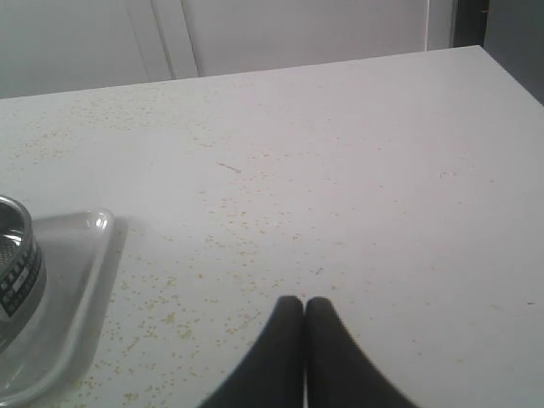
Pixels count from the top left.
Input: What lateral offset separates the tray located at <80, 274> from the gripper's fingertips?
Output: Approximately 17.6 cm left.
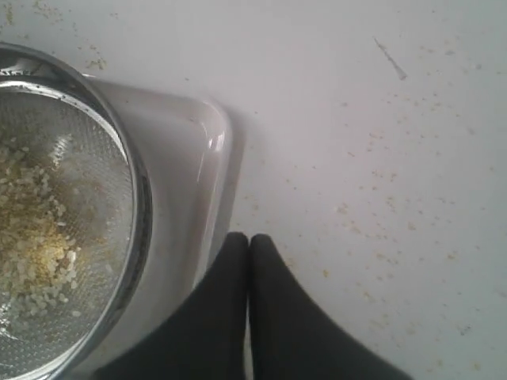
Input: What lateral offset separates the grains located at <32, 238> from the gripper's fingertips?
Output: Approximately 13.4 cm left.
